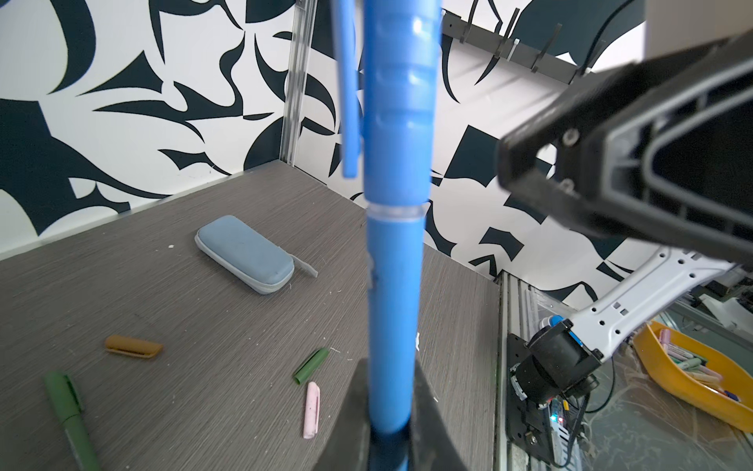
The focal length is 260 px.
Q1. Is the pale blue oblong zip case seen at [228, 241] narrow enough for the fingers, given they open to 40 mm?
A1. no

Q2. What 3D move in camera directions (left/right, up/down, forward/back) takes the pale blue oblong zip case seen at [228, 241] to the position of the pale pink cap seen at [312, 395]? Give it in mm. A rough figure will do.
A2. 174 mm to the right; 184 mm down; 107 mm back

